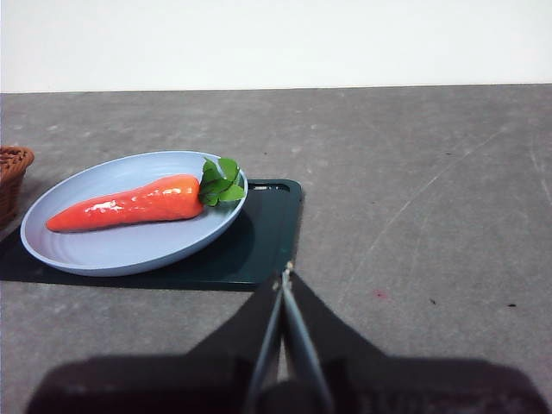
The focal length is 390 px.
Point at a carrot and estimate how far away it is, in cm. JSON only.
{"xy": [175, 197], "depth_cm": 34.6}
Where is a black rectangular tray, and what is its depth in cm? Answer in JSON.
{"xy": [255, 247], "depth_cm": 33.4}
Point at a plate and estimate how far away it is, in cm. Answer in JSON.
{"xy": [122, 250], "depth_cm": 33.6}
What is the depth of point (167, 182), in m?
0.356
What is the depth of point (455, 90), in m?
0.678
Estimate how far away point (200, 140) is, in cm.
55.6
